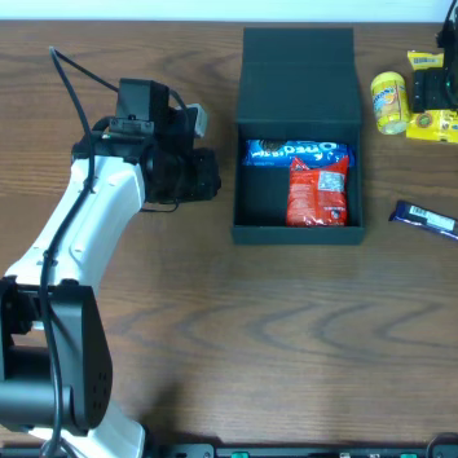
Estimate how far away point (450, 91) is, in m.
0.891
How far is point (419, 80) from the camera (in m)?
0.940
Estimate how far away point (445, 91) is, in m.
0.911
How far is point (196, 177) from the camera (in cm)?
77.1
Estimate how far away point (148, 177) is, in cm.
62.7
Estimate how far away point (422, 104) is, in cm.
95.0
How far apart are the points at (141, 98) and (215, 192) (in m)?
0.158
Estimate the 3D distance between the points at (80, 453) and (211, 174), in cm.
36.1
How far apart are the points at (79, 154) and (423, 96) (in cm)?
56.6
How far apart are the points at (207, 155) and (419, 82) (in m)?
0.380
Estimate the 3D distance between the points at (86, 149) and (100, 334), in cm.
21.3
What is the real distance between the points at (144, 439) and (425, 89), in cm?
65.3
